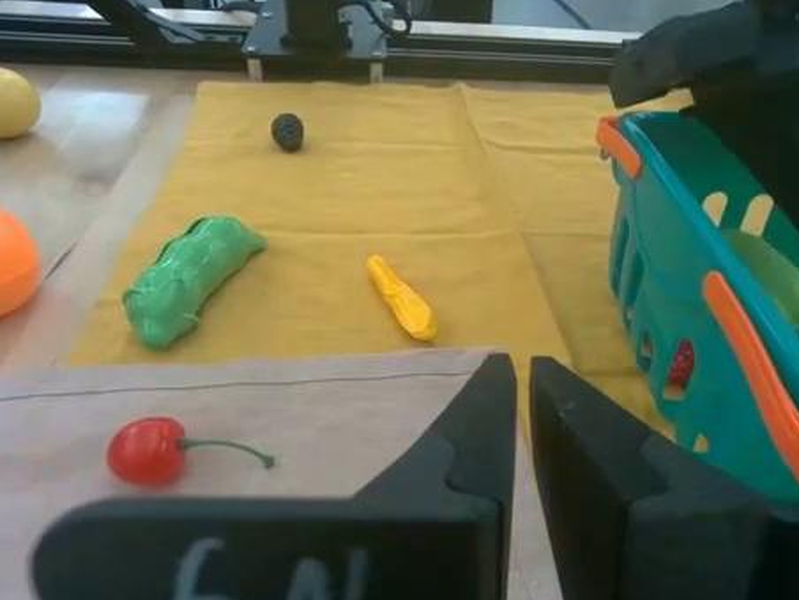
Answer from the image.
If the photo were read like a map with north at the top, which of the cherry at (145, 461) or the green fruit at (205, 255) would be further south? The cherry
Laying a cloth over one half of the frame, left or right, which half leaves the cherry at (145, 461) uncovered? Right
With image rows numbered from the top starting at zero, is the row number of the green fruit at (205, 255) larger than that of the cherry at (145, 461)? No
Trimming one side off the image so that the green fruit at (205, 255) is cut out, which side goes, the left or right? Left
